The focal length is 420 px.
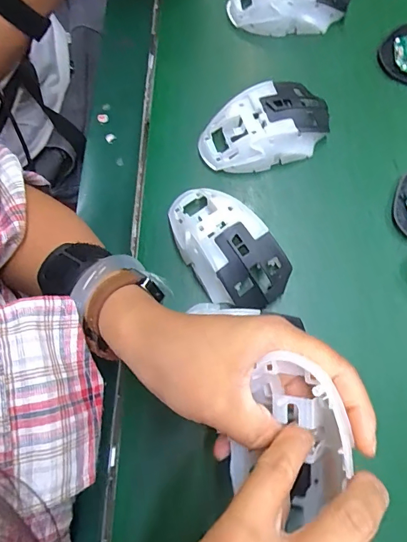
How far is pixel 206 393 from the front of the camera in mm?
198

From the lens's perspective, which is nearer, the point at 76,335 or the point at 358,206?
the point at 76,335

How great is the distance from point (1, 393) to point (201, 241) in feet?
0.55

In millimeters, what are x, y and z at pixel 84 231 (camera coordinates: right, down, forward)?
(-89, -30, 310)

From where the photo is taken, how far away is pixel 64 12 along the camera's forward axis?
600 millimetres

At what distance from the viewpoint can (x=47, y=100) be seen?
0.56m

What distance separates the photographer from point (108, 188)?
361mm

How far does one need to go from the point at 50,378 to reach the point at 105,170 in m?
0.20

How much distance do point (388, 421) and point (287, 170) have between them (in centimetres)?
21.8

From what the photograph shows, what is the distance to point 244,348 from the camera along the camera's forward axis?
0.21 m

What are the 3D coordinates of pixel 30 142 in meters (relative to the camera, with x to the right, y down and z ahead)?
(-0.221, -0.165, 0.530)

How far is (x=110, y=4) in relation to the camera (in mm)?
470

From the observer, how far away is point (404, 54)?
38.4cm

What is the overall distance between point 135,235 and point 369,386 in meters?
0.22

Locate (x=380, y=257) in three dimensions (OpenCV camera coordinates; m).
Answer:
(0.146, -0.011, 0.343)

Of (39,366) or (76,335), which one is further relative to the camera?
(76,335)

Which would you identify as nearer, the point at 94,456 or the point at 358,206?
the point at 94,456

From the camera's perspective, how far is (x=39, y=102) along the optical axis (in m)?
0.55

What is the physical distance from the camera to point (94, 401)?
0.25 m

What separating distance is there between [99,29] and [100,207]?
0.36m

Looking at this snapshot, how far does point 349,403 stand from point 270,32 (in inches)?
14.10

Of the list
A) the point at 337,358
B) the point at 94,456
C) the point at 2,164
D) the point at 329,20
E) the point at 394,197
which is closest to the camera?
the point at 337,358

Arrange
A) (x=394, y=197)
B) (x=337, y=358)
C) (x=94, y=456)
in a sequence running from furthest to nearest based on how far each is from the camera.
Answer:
(x=394, y=197)
(x=94, y=456)
(x=337, y=358)
